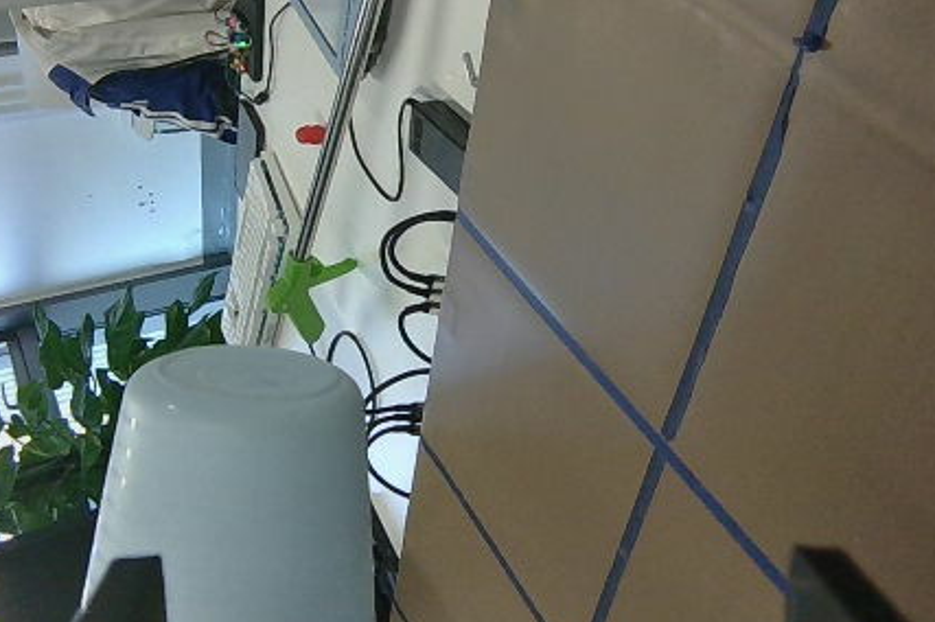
> What's the sideways correction so the jaws line up with the cup at [239, 539]?
0.045 m left
> Along the tool's pointing axis, how far past the tip is the cup at [239, 539]?
0.053 m
